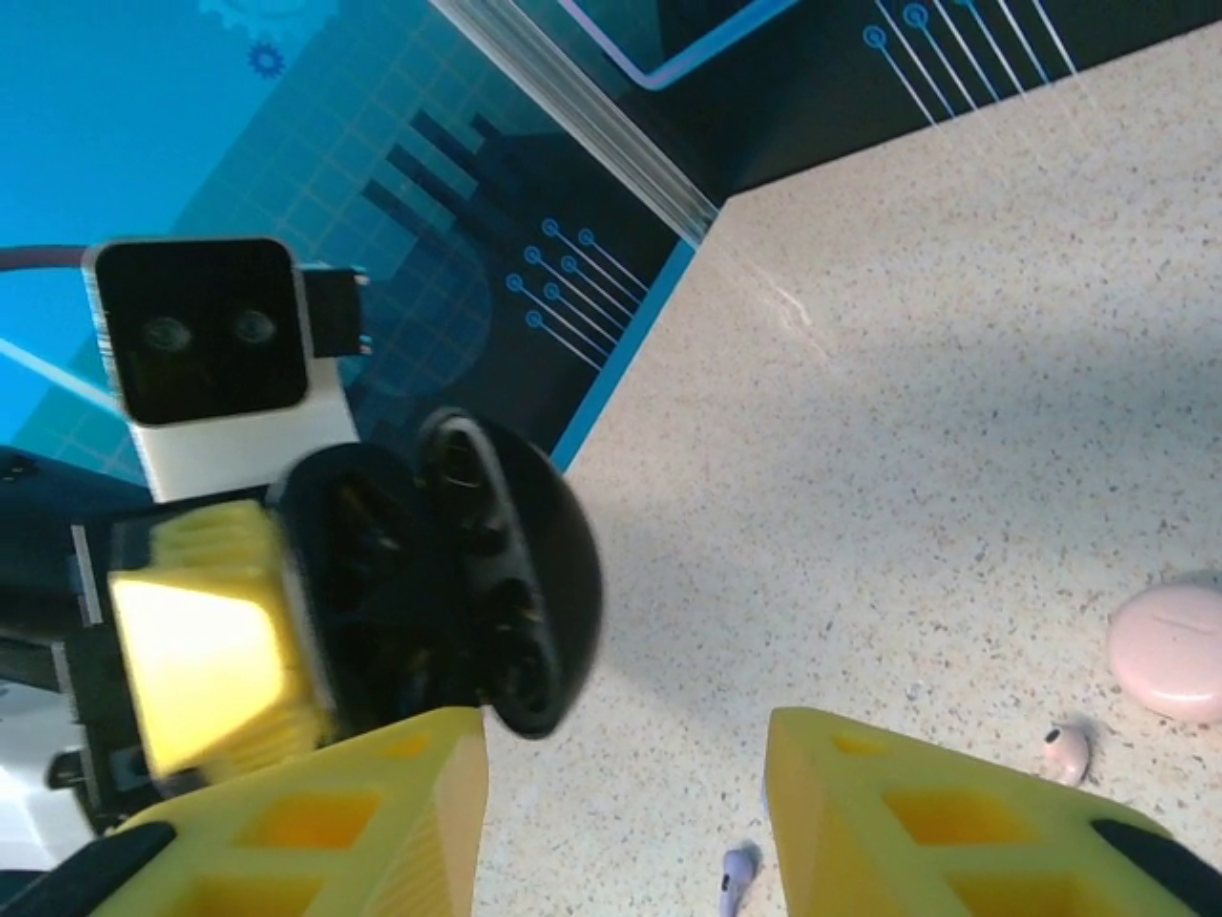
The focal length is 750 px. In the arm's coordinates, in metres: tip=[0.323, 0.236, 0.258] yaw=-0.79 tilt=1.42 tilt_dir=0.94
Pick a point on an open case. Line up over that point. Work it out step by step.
Open case: at (461, 575)
Going straight down, the gripper lands: below the image
Offset right in the image ≈ -0.013 m
Offset up in the image ≈ 0.024 m
Image right, in the arm's axes = (cos(yaw), sin(yaw)) = (cos(-0.79), sin(-0.79)) = (0.704, -0.710)
Image up, in the arm's axes = (-sin(yaw), cos(yaw)) = (0.710, 0.704)
Move = offset right · image right + offset up · image up = -0.013 · (0.704, -0.710) + 0.024 · (0.710, 0.704) = (0.008, 0.026) m
Target = tip + move = (0.323, 0.236) + (0.008, 0.026) = (0.331, 0.262) m
Distance to move = √(0.008² + 0.026²) = 0.027 m
Lined up before moving (within 0.02 m)? 0.027 ≥ 0.02, so no
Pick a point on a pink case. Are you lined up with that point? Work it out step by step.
Pink case: at (1169, 650)
Going straight down, the gripper lands: below the image
Offset right in the image ≈ 0.043 m
Offset up in the image ≈ 0.110 m
Image right, in the arm's axes = (cos(yaw), sin(yaw)) = (cos(-0.79), sin(-0.79)) = (0.704, -0.710)
Image up, in the arm's axes = (-sin(yaw), cos(yaw)) = (0.710, 0.704)
Move = offset right · image right + offset up · image up = 0.043 · (0.704, -0.710) + 0.110 · (0.710, 0.704) = (0.108, 0.047) m
Target = tip + move = (0.323, 0.236) + (0.108, 0.047) = (0.431, 0.283) m
Distance to move = √(0.108² + 0.047²) = 0.118 m
Lined up (within 0.02 m)? 0.118 ≥ 0.02, so no
